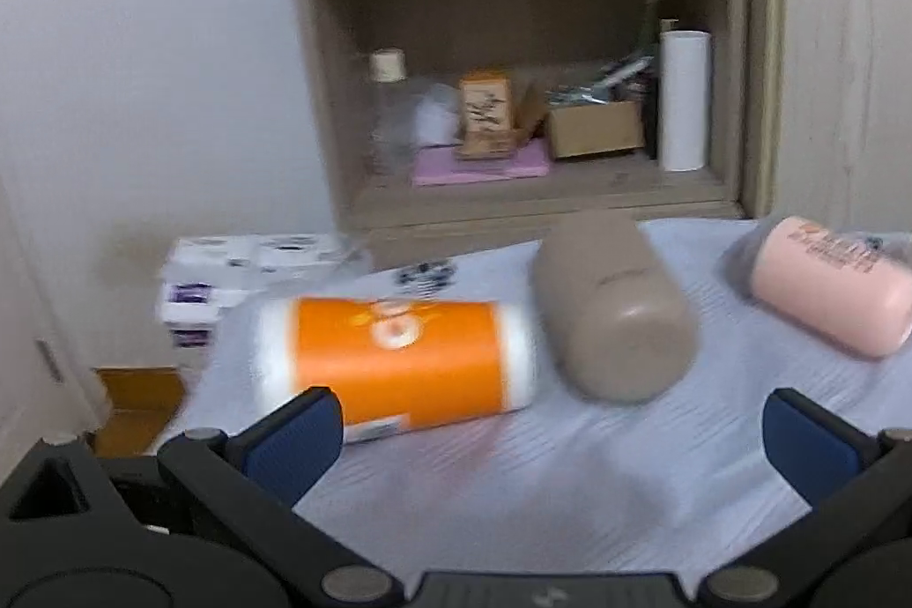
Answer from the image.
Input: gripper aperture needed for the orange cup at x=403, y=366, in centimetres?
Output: 6.8 centimetres
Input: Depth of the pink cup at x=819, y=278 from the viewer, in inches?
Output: Roughly 14.6 inches.
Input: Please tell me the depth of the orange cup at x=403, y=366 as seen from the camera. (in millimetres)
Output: About 309 millimetres.
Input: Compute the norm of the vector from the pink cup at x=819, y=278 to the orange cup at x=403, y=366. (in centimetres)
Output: They're about 24.5 centimetres apart.
